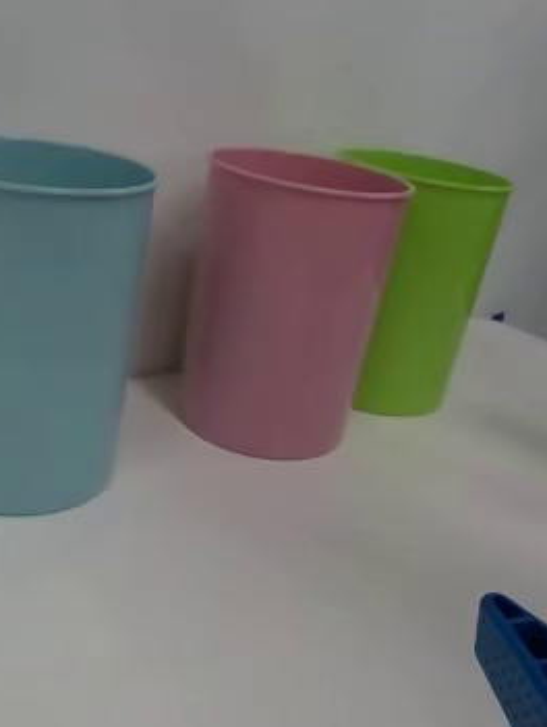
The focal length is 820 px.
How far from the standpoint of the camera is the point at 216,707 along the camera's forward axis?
1.299 ft

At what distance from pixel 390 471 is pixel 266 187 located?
0.25 metres

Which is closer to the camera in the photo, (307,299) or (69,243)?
(69,243)

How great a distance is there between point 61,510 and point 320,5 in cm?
47.0

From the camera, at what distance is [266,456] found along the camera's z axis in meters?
0.64

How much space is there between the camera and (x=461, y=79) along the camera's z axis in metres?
0.87

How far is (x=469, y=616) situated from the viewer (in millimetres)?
494

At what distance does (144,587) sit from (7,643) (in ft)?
0.30

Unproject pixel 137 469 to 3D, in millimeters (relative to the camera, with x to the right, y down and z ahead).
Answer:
(-100, 78, 591)

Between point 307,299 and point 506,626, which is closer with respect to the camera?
point 506,626

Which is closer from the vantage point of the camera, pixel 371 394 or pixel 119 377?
pixel 119 377

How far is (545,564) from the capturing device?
1.857 ft

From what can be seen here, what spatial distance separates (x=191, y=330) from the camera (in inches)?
25.61

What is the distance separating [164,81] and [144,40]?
0.04 metres

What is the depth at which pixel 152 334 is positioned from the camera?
2.379 feet

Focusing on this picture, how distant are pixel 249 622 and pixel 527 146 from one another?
2.438 ft

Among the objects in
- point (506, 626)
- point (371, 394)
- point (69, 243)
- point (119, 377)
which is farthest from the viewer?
point (371, 394)

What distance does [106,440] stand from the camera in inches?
20.86

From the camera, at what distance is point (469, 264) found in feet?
2.34

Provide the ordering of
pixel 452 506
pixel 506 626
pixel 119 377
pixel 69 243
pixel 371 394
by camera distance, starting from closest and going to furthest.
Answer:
pixel 506 626 < pixel 69 243 < pixel 119 377 < pixel 452 506 < pixel 371 394

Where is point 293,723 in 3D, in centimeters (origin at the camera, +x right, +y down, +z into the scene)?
(1.0, 17.8, 39.6)

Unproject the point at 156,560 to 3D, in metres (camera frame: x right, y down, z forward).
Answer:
(-0.072, 0.122, 0.494)

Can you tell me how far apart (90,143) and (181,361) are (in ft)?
0.71
